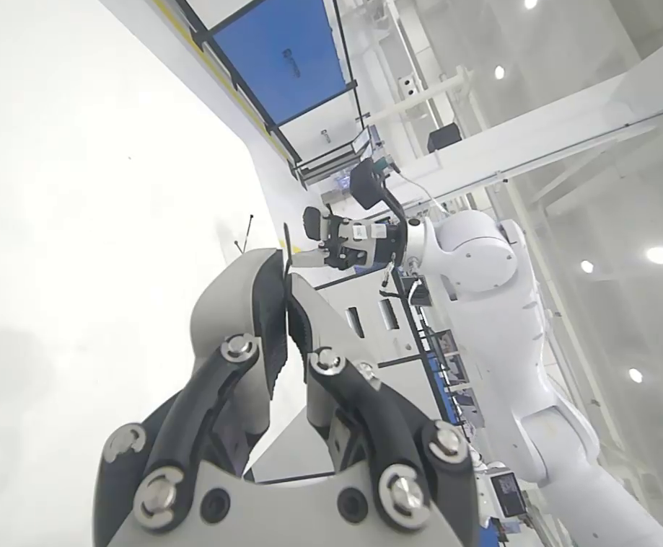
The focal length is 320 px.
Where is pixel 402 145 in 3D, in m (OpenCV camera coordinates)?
(0.843, -1.607, 4.137)

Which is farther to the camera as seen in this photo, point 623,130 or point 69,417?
point 623,130

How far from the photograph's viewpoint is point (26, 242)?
18.4 cm

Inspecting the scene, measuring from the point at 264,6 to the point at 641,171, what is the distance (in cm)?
314.0

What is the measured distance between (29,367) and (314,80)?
2.712 meters

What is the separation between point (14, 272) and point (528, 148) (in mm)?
3267

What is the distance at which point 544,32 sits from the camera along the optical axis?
10.162 ft

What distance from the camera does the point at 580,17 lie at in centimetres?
279.5

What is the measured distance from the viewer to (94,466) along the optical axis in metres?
0.198

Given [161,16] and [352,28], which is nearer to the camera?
[161,16]

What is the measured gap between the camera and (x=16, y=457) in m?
0.155

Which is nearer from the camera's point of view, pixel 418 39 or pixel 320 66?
pixel 320 66

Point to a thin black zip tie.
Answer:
(288, 240)

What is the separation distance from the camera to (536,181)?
4.009 m

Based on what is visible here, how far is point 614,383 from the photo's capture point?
4127 mm

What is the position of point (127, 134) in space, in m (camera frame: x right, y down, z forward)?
(-0.225, -0.154, 0.313)

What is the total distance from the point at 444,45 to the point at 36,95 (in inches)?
196.92

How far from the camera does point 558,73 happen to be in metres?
3.130
